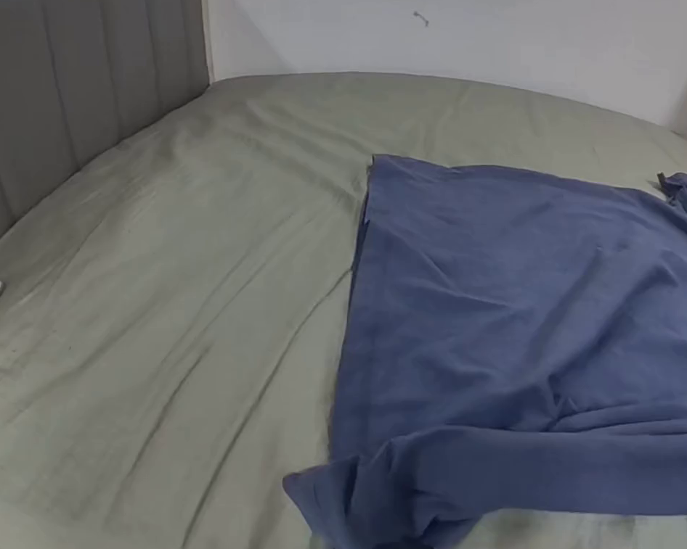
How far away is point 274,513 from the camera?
17.5cm

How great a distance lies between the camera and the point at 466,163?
0.51 metres

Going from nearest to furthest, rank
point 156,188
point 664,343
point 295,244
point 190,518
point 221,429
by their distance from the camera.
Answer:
point 190,518
point 221,429
point 664,343
point 295,244
point 156,188

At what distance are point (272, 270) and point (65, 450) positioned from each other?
20.2cm

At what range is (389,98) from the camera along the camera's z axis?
2.619 feet

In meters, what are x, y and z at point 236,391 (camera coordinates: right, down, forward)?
(-0.065, 0.068, 0.236)

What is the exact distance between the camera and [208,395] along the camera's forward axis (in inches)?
9.22

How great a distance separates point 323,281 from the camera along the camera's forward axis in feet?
1.04

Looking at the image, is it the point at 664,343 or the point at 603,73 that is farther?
the point at 603,73

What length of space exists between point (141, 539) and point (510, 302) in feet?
0.93

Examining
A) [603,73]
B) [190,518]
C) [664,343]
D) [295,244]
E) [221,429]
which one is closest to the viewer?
[190,518]

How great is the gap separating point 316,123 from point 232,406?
0.53 metres

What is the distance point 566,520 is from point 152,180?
57.0 centimetres

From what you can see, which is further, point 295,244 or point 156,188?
point 156,188

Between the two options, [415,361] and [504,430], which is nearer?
[504,430]

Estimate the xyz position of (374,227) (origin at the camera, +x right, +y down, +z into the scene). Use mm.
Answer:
(27, -42, 367)

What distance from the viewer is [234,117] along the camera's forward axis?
0.72m

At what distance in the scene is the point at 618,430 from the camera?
0.19m

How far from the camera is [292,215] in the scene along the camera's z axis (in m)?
0.40

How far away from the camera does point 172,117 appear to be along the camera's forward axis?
800 millimetres

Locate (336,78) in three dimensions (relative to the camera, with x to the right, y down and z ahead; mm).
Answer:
(-31, -506, 1005)

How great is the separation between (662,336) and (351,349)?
23.7cm

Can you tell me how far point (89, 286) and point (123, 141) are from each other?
1.658 feet
